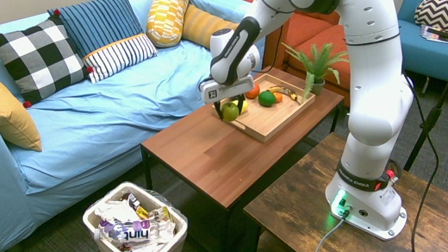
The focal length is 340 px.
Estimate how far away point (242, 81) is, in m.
1.24
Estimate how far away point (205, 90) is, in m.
1.21
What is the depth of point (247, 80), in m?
1.24
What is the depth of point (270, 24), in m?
0.92
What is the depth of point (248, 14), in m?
0.93
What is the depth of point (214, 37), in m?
1.11
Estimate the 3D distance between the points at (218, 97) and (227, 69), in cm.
23.2
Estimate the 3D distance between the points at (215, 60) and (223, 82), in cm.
7.0
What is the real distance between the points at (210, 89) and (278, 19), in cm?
38.9
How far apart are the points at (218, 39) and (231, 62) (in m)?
0.14
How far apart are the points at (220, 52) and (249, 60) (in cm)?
11.1
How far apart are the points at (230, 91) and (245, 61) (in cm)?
20.5
